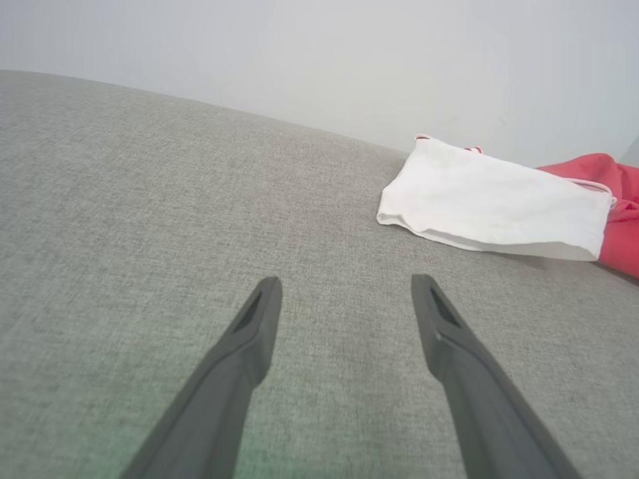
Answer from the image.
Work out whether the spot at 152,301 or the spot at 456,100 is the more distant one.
The spot at 456,100

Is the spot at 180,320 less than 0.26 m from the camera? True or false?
True

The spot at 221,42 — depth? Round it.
About 0.46 m

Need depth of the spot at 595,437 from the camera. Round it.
About 0.13 m

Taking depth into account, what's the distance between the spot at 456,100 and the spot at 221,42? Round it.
About 0.36 m

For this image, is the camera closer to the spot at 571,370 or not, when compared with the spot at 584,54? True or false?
True

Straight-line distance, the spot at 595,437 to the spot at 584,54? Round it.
About 0.55 m

